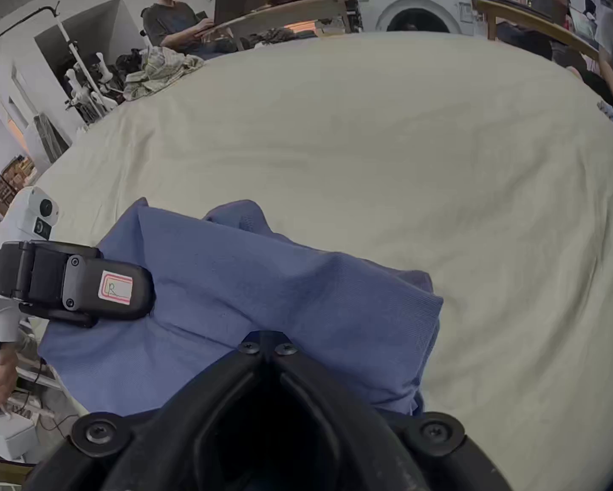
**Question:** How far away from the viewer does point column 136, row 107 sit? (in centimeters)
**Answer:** About 55.9 centimeters

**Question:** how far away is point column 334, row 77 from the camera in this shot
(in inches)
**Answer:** About 12.9 inches

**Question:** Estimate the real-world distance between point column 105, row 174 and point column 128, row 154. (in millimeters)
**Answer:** About 54 millimeters

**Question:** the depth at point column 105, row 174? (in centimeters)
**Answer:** About 29.7 centimeters

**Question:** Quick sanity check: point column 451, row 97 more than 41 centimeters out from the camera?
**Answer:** No

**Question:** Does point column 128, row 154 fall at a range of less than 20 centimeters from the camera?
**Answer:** No

